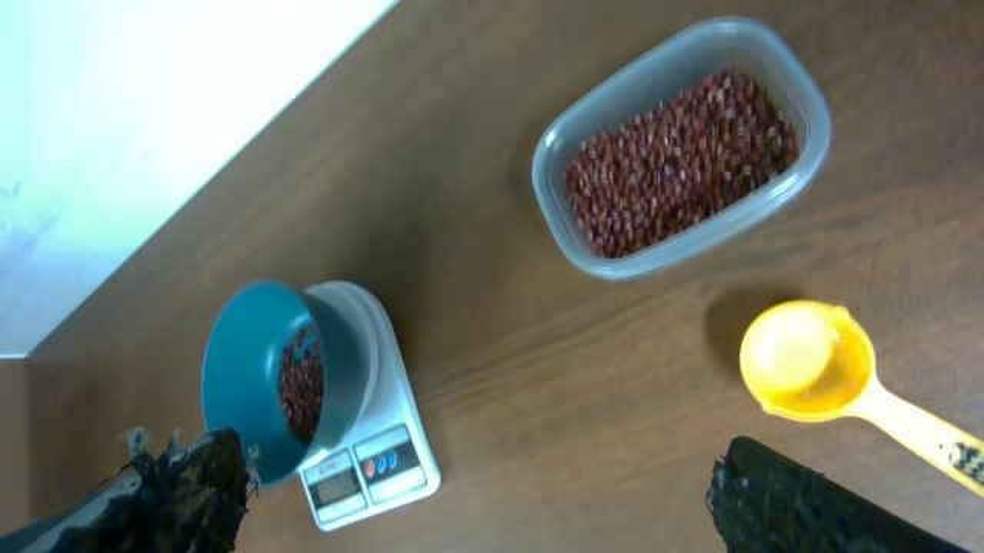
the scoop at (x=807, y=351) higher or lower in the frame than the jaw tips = higher
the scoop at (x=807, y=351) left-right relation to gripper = right
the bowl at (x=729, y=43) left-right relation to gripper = right
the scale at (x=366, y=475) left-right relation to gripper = left
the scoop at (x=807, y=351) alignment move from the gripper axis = right 179 mm; down 84 mm
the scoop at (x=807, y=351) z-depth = 279 mm
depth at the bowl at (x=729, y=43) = 285 mm
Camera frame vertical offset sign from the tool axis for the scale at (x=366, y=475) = down
